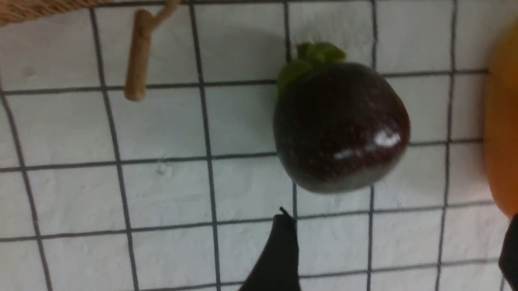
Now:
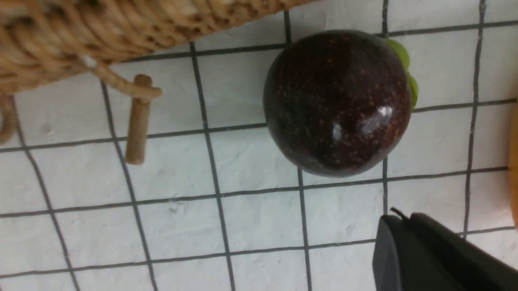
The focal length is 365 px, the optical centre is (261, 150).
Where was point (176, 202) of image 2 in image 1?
[164, 163]
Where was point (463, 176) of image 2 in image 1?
[443, 146]
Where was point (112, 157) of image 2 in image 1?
[98, 108]
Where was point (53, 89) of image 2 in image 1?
[41, 30]
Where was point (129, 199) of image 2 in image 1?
[113, 158]
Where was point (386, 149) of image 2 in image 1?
moved
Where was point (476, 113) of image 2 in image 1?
[454, 82]
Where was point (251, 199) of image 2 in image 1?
[243, 163]
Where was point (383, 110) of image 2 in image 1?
moved
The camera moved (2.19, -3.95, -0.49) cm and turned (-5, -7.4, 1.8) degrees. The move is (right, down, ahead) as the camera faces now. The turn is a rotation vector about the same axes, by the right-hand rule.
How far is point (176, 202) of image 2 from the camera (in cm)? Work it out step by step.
Match in image 1: (164, 163)
Lens distortion: small
With the camera's turn undone = (164, 163) rotated by (5, 7.4, -1.8) degrees = (213, 133)
Parallax in y = 133 − 202 = -69 px
Pixels from centre = 133 − 150 = -17 px
Depth = (focal length × move down − pixels from centre × move ahead) / parallax = (365 × (-3.95) − (-17) × (-0.49)) / (-69) = (-1441.75 − 8.33) / (-69) = -1450.08 / (-69) = 21.0 cm
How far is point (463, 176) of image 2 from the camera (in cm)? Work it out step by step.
Match in image 1: (443, 146)
Lens distortion: small
With the camera's turn undone = (443, 146) rotated by (5, 7.4, -1.8) degrees = (507, 105)
Parallax in y = 105 − 176 = -71 px
Pixels from centre = 105 − 150 = -45 px
Depth = (focal length × move down − pixels from centre × move ahead) / parallax = (365 × (-3.95) − (-45) × (-0.49)) / (-71) = (-1441.75 − 22.05) / (-71) = -1463.8 / (-71) = 20.6 cm
